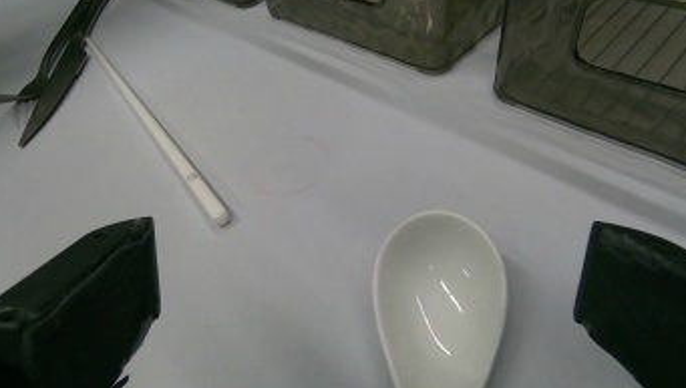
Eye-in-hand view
checking depth order, the white spoon at (441,290) or the spot at pixel (636,29) nearer the camera?
the white spoon at (441,290)
checking depth order, the spot at pixel (290,189) or the spot at pixel (429,342) nearer the camera?
the spot at pixel (429,342)
checking depth order, the spot at pixel (513,296) or the spot at pixel (300,97) nearer the camera?
the spot at pixel (513,296)
checking depth order, the spot at pixel (546,306) or the spot at pixel (584,149) nearer the camera?
the spot at pixel (546,306)
What is the distance between the white spoon at (441,290) and the spot at pixel (513,296), measured point to point?
2.5 cm
Please compute the straight-line distance between the spot at pixel (636,29) and the spot at pixel (429,342).
20.6 cm
